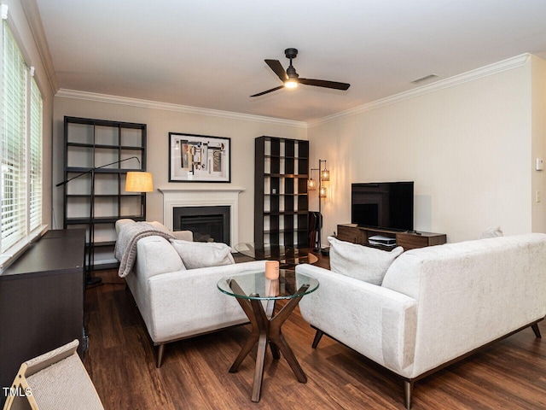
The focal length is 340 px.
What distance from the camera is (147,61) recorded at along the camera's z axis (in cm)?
365

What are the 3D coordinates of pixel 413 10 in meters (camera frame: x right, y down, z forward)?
(1.09, -1.51, 2.63)

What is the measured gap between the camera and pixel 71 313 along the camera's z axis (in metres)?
1.68

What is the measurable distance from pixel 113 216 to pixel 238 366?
375 centimetres

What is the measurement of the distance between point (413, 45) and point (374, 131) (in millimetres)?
2094

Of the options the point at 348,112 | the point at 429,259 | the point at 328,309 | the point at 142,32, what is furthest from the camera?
the point at 348,112

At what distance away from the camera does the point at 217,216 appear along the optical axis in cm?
589

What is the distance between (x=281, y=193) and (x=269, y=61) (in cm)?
380

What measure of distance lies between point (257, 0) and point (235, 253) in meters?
3.58

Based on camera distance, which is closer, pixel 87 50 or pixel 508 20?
pixel 508 20

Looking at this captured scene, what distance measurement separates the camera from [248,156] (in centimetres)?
625

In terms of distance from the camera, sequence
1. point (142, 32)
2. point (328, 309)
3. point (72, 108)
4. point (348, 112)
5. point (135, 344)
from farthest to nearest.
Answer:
1. point (348, 112)
2. point (72, 108)
3. point (142, 32)
4. point (135, 344)
5. point (328, 309)

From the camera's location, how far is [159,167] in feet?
17.8

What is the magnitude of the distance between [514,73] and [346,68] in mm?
1768

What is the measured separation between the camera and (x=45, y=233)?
3404mm

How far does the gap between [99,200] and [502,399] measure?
507 centimetres

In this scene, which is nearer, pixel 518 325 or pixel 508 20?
pixel 518 325

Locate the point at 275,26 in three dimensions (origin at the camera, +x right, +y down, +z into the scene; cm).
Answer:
(3, -152, 289)

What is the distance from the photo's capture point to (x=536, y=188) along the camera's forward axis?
3.57m

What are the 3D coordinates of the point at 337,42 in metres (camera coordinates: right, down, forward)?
(0.61, -1.53, 3.19)

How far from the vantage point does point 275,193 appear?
636 cm

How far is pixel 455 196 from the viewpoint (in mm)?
4223

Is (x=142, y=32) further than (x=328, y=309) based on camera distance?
Yes
